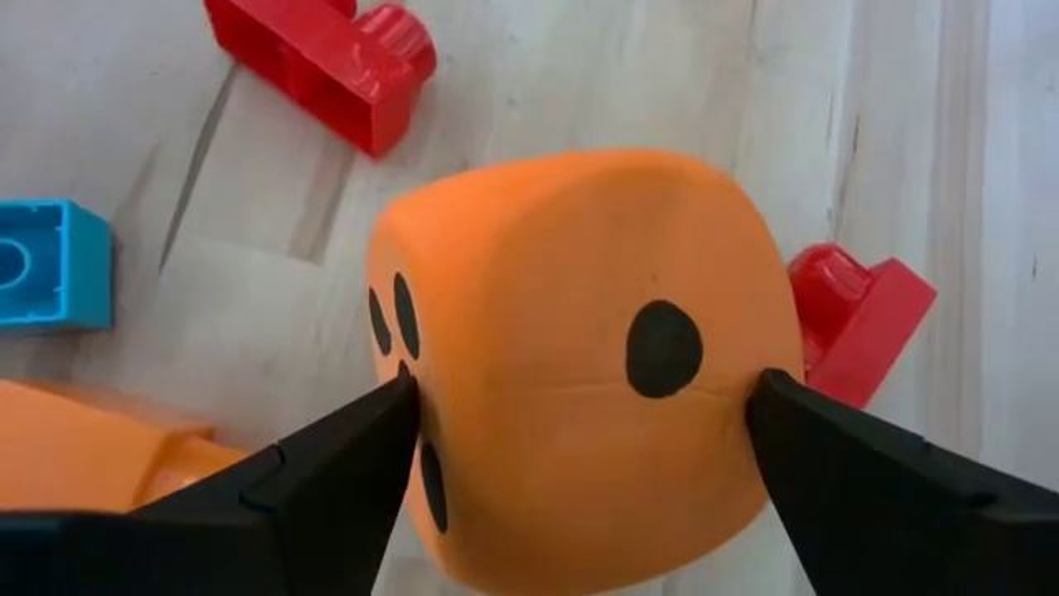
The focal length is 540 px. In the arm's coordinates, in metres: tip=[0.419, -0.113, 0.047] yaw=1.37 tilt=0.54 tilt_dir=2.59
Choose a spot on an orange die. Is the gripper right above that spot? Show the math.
Orange die: at (570, 358)
Going straight down, the gripper lands at: (583, 396)
Error right in the picture ≈ -0.007 m
Error up in the picture ≈ 0.007 m
Picture right, in the arm's axes = (cos(yaw), sin(yaw)) = (cos(1.37), sin(1.37)) = (0.199, 0.980)
Picture up, in the arm's axes = (-sin(yaw), cos(yaw)) = (-0.980, 0.199)
Move = error right × picture right + error up × picture up = -0.007 × (0.199, 0.980) + 0.007 × (-0.980, 0.199) = (-0.008, -0.005) m
New position = tip + move = (0.419, -0.113) + (-0.008, -0.005) = (0.411, -0.118) m
Length of the move = √((-0.008)² + (-0.005)²) = 0.009 m
Lined up (within 0.02 m)? 0.009 < 0.02, so yes
